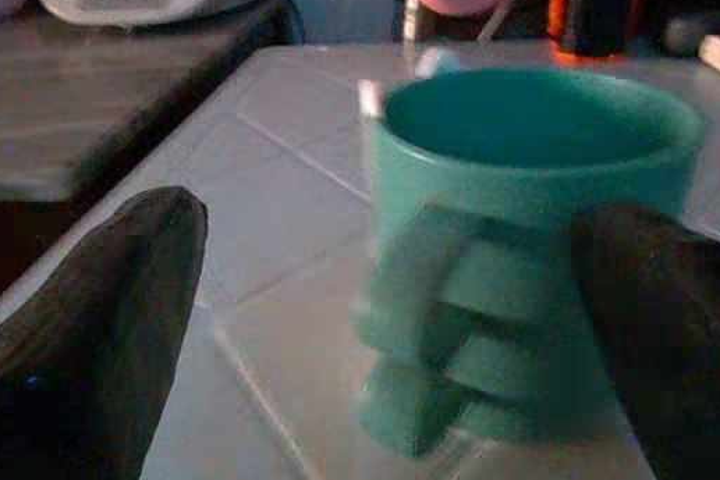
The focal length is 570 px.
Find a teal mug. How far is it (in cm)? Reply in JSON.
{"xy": [457, 212], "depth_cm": 12.5}
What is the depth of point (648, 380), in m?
0.078
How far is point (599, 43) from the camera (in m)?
0.496
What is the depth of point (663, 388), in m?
0.075
